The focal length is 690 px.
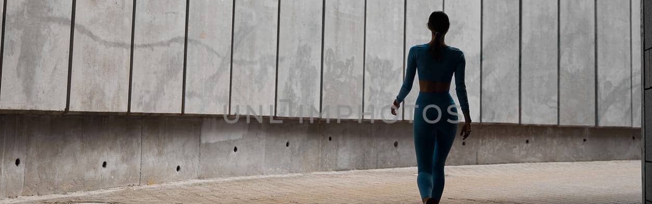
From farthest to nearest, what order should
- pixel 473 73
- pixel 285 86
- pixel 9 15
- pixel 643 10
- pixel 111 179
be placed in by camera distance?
pixel 473 73
pixel 285 86
pixel 111 179
pixel 9 15
pixel 643 10

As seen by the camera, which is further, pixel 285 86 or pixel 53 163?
pixel 285 86

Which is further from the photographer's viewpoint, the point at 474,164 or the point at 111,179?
the point at 474,164

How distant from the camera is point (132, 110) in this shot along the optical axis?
8.74m

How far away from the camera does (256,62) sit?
10.5 meters

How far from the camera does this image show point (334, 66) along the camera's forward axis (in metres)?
11.7

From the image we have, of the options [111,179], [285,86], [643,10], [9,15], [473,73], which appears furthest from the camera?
[473,73]

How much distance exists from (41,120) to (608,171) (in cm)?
1056

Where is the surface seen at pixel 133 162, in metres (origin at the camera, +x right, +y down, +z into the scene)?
(-2.55, 0.80, 9.14)

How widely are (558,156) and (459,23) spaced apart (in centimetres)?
441

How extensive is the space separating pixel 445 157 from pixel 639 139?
1333 centimetres

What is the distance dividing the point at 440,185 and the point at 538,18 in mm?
10257

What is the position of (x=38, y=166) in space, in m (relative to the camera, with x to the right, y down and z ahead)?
(-3.28, 0.74, 7.92)

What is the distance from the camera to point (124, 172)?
9008mm

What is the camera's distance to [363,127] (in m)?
12.6

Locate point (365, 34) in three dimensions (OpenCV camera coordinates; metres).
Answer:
(0.70, -1.19, 12.16)

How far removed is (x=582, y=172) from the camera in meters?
13.2

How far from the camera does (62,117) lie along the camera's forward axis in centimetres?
829

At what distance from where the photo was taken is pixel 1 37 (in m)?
7.12

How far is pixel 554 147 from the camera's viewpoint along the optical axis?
616 inches

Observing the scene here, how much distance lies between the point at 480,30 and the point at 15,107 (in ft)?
30.9

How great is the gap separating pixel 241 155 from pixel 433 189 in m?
5.53

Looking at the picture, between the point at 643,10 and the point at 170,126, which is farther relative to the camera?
the point at 170,126
